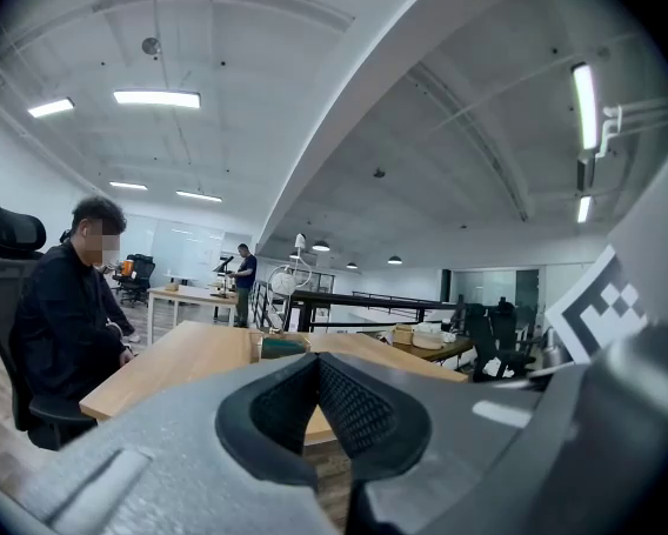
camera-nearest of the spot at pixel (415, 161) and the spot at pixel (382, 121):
the spot at pixel (382, 121)
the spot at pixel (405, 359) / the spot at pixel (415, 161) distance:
3.67 metres
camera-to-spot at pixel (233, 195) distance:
4.98 metres
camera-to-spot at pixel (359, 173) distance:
3.75 metres
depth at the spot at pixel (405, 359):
0.85 metres
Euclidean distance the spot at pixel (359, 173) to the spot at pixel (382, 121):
1.42 metres
